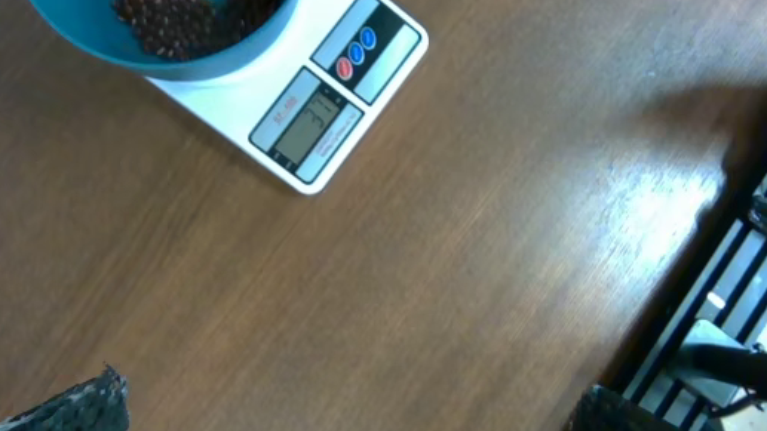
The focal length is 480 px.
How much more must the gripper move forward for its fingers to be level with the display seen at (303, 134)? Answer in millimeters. 271 mm
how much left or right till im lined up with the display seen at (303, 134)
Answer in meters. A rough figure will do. left: 0.04 m
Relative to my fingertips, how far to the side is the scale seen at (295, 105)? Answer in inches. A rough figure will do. left: 2 in
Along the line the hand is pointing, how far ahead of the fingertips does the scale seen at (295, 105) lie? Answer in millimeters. 280 mm
